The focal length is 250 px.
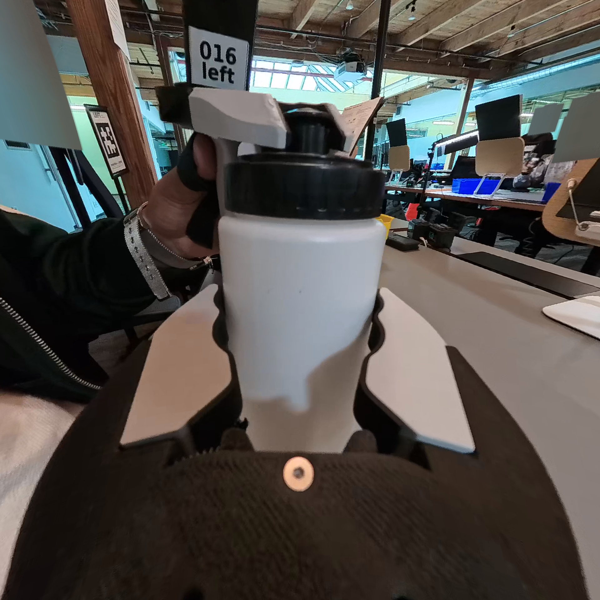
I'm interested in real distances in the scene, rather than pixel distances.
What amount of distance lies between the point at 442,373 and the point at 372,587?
0.185ft

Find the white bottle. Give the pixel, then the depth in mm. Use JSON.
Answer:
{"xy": [298, 292], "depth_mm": 91}

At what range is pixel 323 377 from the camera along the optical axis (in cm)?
11.0

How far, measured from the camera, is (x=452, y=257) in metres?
0.656

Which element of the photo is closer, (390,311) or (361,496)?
(361,496)

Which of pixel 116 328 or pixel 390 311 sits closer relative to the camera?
pixel 390 311

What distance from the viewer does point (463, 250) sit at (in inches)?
27.61

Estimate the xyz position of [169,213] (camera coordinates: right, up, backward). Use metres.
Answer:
(-0.098, 0.065, -0.189)

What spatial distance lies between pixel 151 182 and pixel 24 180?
3290 mm

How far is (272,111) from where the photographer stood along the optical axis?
9.0 cm

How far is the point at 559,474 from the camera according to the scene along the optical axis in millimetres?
199

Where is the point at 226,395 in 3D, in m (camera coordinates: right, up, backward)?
(-0.021, -0.027, -0.070)

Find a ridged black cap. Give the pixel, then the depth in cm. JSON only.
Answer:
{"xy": [303, 186], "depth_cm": 7.9}

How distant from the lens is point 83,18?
1219 millimetres

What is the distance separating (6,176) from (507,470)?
193.08 inches

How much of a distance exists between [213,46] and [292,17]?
22.346 ft

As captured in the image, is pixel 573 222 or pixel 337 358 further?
pixel 573 222

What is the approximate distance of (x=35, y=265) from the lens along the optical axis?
278 mm

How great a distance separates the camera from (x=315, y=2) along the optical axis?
386.2 cm
